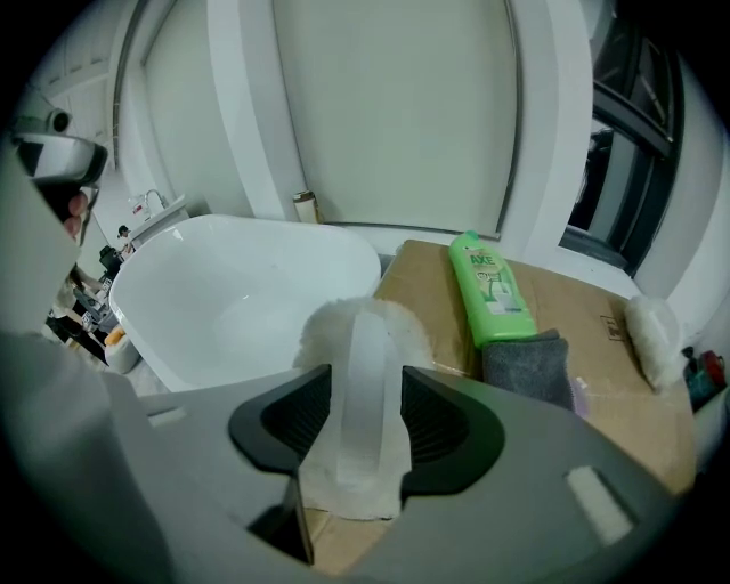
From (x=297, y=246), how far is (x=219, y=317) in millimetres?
651

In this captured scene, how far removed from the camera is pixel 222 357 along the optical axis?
0.623m

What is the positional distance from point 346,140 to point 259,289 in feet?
2.548

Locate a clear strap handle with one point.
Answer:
[363, 343]

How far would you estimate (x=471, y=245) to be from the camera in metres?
0.256

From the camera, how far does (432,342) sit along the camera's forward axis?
0.663 feet

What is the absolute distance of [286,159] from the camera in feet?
1.844

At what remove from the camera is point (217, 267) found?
795mm

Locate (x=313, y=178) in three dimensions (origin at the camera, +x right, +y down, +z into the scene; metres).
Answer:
(-0.223, -0.472, 0.659)

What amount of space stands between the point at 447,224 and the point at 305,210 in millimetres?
562

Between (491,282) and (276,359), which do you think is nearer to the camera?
(491,282)

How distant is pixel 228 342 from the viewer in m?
0.675

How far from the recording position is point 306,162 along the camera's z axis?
0.616m

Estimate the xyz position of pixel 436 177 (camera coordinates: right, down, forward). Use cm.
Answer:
(24.2, -37.3, 50.1)

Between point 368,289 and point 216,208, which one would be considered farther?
point 216,208

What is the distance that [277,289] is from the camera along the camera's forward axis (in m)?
0.779

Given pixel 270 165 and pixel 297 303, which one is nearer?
pixel 270 165

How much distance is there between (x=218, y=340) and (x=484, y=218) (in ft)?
4.172
